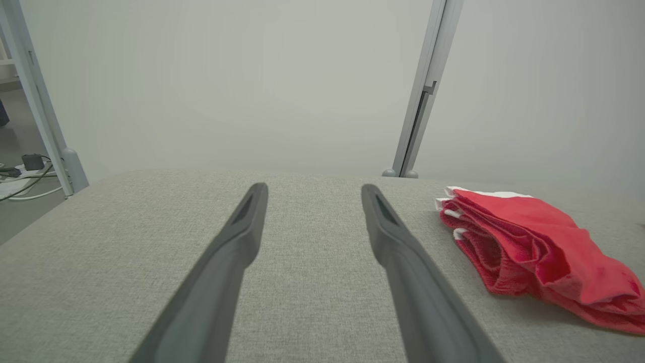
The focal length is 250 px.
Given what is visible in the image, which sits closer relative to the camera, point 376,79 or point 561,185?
point 376,79

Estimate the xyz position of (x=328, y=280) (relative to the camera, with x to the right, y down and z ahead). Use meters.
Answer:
(0.005, 0.102, 0.233)

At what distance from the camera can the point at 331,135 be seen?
0.714 meters

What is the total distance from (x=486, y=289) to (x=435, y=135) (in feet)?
1.835

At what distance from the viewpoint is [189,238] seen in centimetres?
27.1

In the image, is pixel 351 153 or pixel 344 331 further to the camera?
pixel 351 153

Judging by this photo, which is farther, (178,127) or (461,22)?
(178,127)

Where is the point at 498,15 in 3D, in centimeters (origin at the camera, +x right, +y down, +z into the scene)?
(42.1, -37.7, 57.8)

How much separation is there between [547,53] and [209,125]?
3.018 ft

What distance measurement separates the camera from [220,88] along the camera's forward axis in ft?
2.137

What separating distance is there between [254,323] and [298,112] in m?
0.566

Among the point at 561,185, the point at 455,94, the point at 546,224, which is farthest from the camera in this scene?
the point at 561,185

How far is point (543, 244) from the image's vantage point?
0.201 m

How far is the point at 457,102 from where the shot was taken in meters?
0.674

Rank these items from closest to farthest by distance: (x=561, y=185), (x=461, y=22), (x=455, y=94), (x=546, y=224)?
(x=546, y=224) < (x=461, y=22) < (x=455, y=94) < (x=561, y=185)

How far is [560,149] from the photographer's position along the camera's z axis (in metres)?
0.739

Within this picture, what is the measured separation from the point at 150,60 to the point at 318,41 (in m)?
0.432

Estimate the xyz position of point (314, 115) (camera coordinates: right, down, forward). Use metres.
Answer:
(-0.022, -0.159, 0.686)

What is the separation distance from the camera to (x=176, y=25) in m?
0.583

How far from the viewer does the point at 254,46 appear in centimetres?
60.7

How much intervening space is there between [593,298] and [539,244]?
0.184 ft

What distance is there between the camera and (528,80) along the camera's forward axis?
64.6 cm

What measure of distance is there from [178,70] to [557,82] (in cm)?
100.6
